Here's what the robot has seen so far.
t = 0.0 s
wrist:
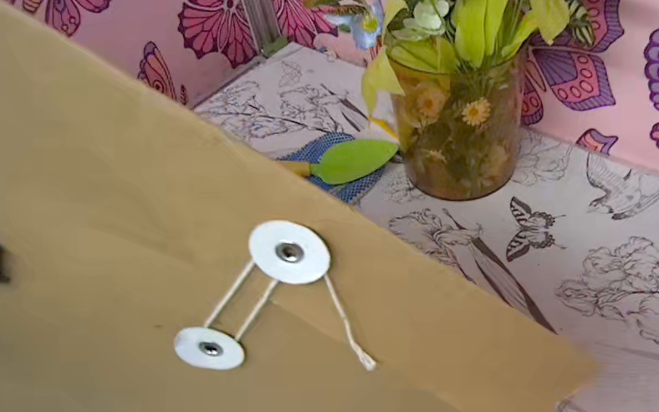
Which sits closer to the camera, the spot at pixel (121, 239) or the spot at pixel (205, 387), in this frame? the spot at pixel (121, 239)
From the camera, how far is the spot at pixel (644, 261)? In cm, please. 54.4 cm
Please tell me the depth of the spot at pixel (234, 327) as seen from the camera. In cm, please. 21.2 cm
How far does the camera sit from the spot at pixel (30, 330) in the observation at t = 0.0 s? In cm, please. 23.8 cm
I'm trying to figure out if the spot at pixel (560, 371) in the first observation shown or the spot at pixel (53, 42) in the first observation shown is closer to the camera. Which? the spot at pixel (53, 42) in the first observation shown
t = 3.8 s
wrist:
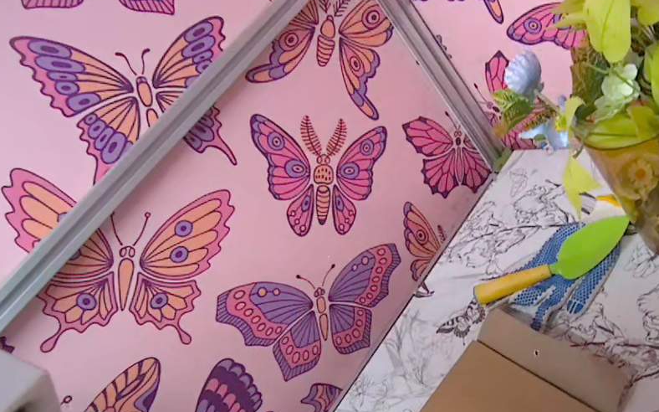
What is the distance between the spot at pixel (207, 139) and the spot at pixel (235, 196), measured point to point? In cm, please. 7.7 cm
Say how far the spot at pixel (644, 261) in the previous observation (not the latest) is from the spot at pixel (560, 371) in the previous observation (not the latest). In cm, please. 43.8 cm
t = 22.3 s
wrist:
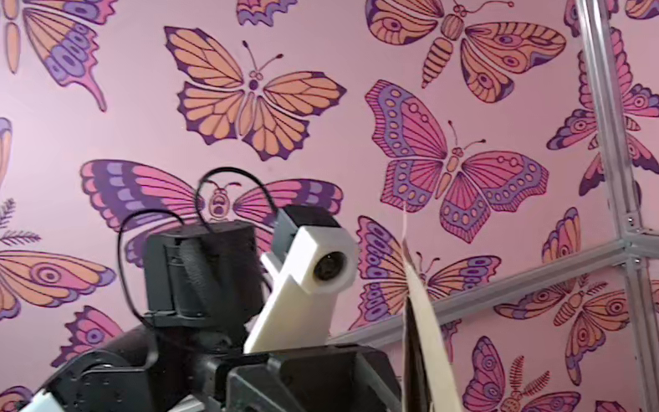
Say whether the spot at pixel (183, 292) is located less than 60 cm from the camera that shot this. yes
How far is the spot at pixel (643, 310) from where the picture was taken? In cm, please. 83.8 cm
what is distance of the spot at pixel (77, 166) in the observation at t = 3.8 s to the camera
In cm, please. 77.6 cm
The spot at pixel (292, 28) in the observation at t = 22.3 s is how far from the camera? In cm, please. 83.4 cm
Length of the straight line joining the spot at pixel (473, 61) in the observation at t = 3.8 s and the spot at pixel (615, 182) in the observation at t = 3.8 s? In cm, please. 42.9 cm
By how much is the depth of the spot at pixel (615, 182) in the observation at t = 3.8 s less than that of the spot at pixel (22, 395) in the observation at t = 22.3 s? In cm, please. 29.1 cm
